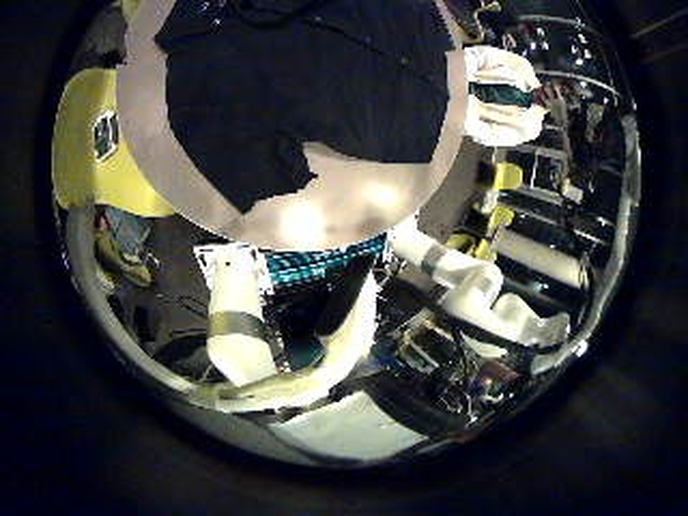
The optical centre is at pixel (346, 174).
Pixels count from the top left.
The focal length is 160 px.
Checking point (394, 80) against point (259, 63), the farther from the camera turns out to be point (394, 80).
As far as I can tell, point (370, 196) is 12.3 in from the camera.
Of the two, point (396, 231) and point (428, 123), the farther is point (396, 231).
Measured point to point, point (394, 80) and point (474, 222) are 134.2 in apart.
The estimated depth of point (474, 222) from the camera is 98.9 in.
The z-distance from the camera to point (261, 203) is 8.6 in.
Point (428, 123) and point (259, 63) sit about 14.0 in from each other.
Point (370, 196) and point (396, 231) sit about 8.2 in from each other.
